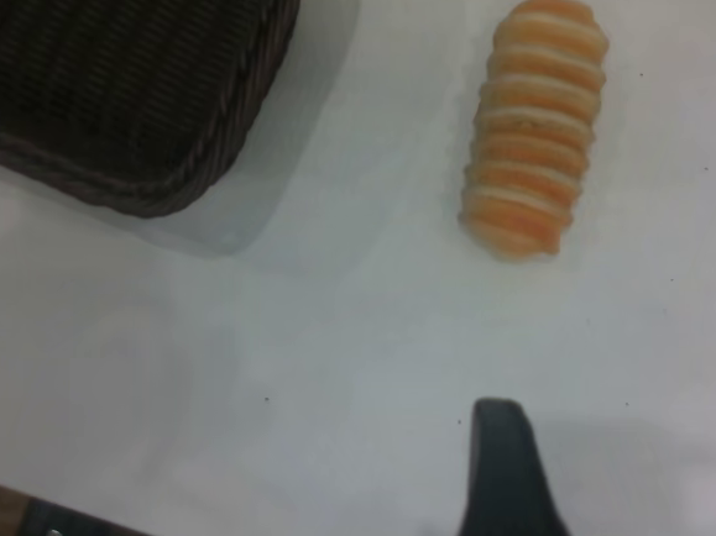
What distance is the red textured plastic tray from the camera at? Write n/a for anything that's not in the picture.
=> n/a
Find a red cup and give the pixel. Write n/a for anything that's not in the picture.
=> n/a
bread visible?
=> yes
